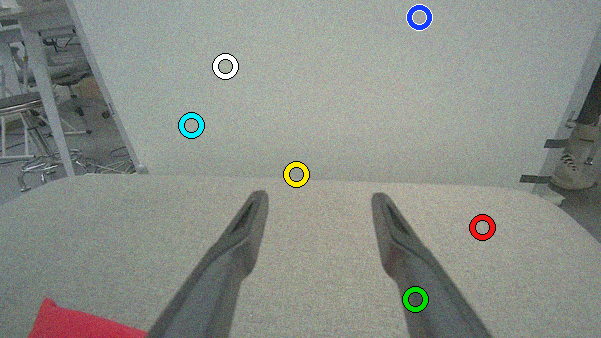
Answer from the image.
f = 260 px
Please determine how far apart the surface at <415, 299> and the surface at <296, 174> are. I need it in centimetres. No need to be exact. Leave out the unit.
71
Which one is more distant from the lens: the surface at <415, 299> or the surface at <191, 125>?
surface at <191, 125>
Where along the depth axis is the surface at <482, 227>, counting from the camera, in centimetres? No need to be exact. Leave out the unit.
36
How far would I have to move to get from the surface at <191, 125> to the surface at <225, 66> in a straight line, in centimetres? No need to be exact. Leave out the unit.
22
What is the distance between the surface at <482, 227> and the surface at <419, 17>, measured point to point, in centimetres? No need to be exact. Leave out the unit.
41
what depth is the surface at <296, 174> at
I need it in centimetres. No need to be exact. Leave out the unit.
77
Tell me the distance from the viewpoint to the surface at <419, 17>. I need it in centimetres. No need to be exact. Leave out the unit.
50
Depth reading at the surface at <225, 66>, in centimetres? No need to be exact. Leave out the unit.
66
